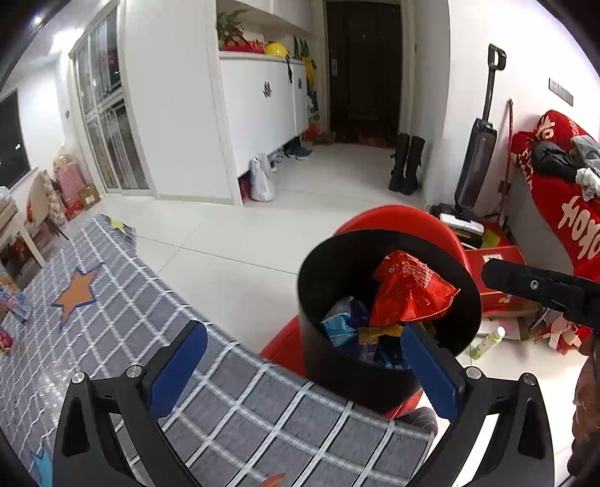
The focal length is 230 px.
Tell me if the point at (x=110, y=327) is nearer to the camera than 0.4 m. Yes or no?
Answer: Yes.
How far off is the point at (x=325, y=146) from the point at (x=270, y=154)? Roughly is fine.
Answer: About 0.9 m.
Estimate the real-world distance between the point at (x=479, y=239) and the point at (x=151, y=132). Roughly is fine.
Answer: About 2.2 m.
So how far away from us is the point at (x=151, y=132) in this picture? Roughly is fine.
Answer: About 1.2 m.
What's the spatial distance between the point at (x=268, y=206) and the point at (x=270, y=69)? Roughly is fine.
Answer: About 1.1 m.
Tell me how far into the scene the point at (x=270, y=154) sits, measured from the camera. Roughly is fine.
Answer: About 1.8 m.
How far back from the lens is the point at (x=268, y=206)? Roughly is fine.
Answer: About 1.5 m.
